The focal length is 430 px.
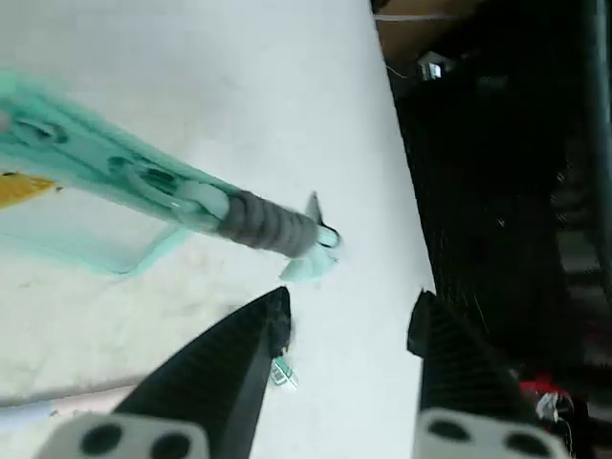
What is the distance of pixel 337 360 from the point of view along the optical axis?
427 millimetres

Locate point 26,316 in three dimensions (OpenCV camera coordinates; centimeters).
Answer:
(-18.7, 5.6, 28.0)

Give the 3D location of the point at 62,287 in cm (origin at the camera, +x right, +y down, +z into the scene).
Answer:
(-17.1, 3.9, 29.3)

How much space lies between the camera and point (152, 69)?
341 millimetres

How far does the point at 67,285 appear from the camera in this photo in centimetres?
29.5

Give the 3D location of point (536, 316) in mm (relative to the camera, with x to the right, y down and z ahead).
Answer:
(271, 105, 529)

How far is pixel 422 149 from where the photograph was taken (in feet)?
2.127

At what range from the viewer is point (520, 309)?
1.814ft

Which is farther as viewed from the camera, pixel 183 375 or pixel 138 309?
pixel 138 309

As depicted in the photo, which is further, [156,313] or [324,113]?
[324,113]

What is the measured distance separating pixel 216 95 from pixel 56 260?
0.595 ft

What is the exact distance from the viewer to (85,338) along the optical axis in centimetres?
30.0

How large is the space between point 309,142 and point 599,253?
292mm

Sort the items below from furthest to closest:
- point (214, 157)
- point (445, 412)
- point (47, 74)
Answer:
point (214, 157), point (47, 74), point (445, 412)

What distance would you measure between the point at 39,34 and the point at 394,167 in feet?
1.147

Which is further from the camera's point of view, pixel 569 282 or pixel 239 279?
pixel 569 282

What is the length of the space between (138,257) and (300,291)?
0.492 ft

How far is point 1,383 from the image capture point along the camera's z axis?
27.0 cm

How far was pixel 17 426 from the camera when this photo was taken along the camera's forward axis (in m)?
0.273

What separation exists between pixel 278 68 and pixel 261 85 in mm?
28

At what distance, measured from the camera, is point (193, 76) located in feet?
1.183

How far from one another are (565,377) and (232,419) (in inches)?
21.29

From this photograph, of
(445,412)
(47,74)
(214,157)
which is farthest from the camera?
(214,157)
